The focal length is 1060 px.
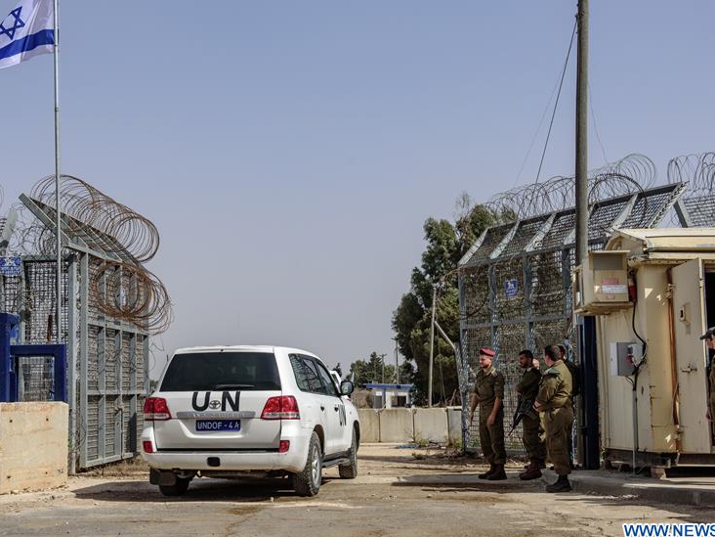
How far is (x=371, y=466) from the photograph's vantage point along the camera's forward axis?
1820 cm

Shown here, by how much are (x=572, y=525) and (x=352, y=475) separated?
5.96 m

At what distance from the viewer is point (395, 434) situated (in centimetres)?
2922

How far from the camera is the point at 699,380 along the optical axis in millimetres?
12320

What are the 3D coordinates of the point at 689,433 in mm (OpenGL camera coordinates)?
(3899, -1942, -12541)

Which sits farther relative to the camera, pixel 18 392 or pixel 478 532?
pixel 18 392

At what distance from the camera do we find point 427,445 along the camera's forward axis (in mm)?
24745

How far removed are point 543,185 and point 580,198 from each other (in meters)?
2.89

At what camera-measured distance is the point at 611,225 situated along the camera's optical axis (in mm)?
16640

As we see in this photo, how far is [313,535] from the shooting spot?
29.2ft

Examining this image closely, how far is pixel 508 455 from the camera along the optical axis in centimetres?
1774

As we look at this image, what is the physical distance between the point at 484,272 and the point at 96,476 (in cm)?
786

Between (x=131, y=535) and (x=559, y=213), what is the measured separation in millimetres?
11230

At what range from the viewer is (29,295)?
15.8 metres

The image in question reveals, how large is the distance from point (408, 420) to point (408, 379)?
3512 centimetres

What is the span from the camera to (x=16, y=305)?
15696 mm

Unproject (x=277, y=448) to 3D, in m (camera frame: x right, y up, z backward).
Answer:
(-0.89, -2.00, -11.80)

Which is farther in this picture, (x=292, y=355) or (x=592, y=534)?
(x=292, y=355)

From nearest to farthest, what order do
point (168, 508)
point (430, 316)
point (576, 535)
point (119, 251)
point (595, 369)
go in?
point (576, 535) < point (168, 508) < point (595, 369) < point (119, 251) < point (430, 316)

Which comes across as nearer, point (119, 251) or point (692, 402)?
point (692, 402)

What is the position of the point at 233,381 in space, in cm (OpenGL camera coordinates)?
(-143, -131, -1219)

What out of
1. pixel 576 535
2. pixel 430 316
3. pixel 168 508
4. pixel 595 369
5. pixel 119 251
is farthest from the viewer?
pixel 430 316

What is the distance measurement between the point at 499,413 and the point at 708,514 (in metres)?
4.72
